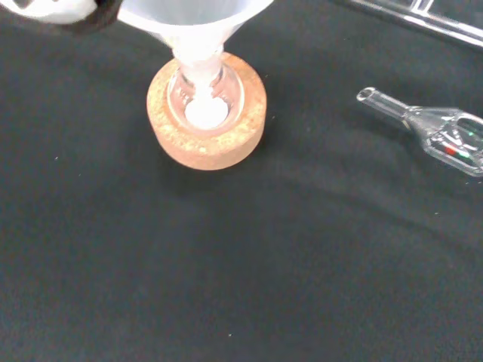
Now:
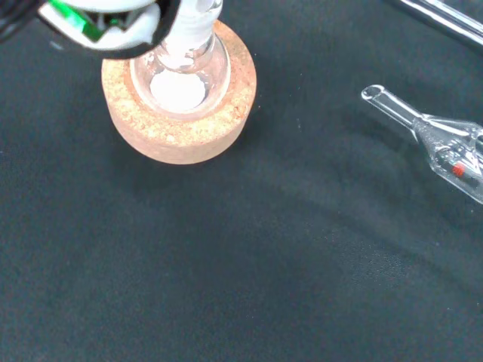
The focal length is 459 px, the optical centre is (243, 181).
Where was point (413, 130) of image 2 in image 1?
[404, 121]
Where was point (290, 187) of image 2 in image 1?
[304, 179]
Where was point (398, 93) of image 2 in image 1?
[390, 91]
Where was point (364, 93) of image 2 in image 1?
[359, 95]
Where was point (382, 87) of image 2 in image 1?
[373, 89]
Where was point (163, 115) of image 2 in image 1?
[195, 133]
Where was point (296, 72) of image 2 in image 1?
[301, 86]
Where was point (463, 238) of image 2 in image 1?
[460, 206]
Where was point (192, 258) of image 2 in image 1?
[230, 242]
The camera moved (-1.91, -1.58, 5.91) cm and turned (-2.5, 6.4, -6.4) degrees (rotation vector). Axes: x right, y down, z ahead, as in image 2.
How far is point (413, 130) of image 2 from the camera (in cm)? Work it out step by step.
Same point in image 1: (404, 121)
Lens distortion: small
With the camera's turn undone = (404, 121) rotated by (2.5, -6.4, 6.4) degrees = (356, 118)
Shift in x = 356 - 413 = -57 px
Pixels from centre = 356 - 243 = 113 px
Depth = (focal length × move right - pixels from centre × move ahead) / shift = (459 × (-1.91) - 113 × 5.91) / (-57) = (-876.69 - 667.83) / (-57) = -1544.52 / (-57) = 27.1 cm
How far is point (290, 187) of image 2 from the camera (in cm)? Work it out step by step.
Same point in image 1: (304, 179)
Lens distortion: small
With the camera's turn undone = (304, 179) rotated by (2.5, -6.4, 6.4) degrees = (253, 163)
Shift in x = 253 - 290 = -37 px
Pixels from centre = 253 - 243 = 10 px
Depth = (focal length × move right - pixels from centre × move ahead) / shift = (459 × (-1.91) - 10 × 5.91) / (-37) = (-876.69 - 59.1) / (-37) = -935.79 / (-37) = 25.3 cm
